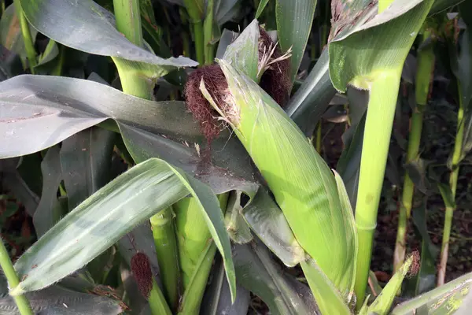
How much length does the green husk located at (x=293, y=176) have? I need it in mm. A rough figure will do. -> 242 mm.
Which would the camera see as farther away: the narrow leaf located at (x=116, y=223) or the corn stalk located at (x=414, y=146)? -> The corn stalk.
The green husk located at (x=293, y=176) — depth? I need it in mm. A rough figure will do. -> 565 mm.
